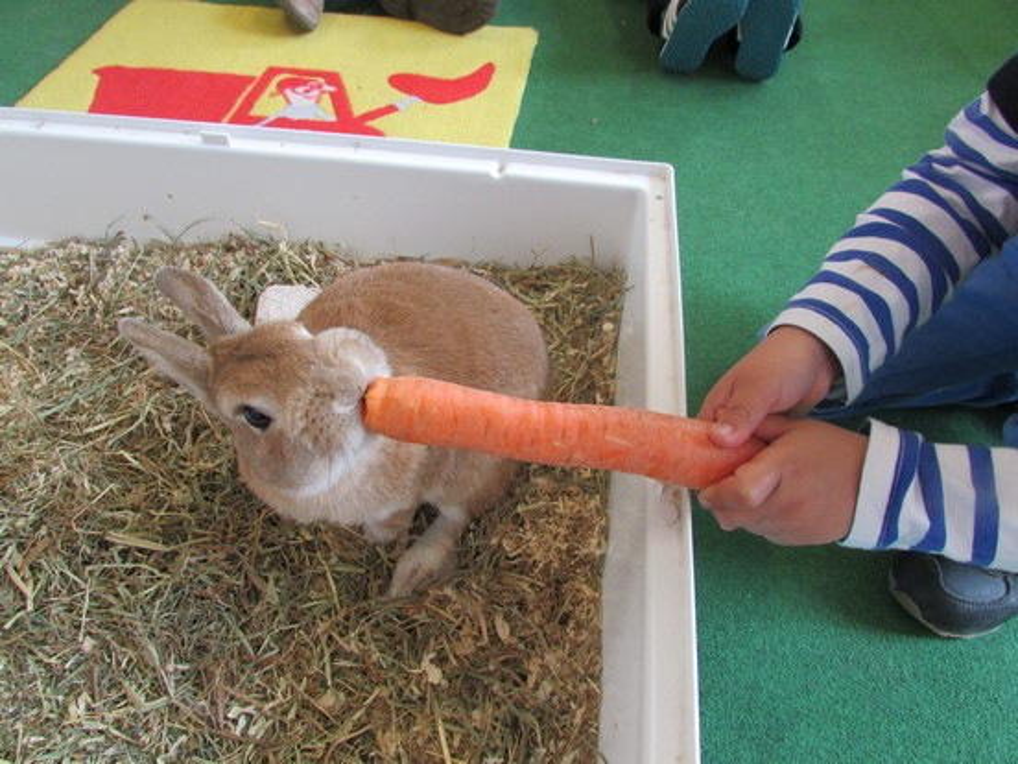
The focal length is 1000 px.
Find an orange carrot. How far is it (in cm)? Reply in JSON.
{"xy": [552, 432], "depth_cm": 55.0}
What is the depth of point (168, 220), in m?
0.786
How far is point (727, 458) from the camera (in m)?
0.519
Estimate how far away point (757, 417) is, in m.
0.521
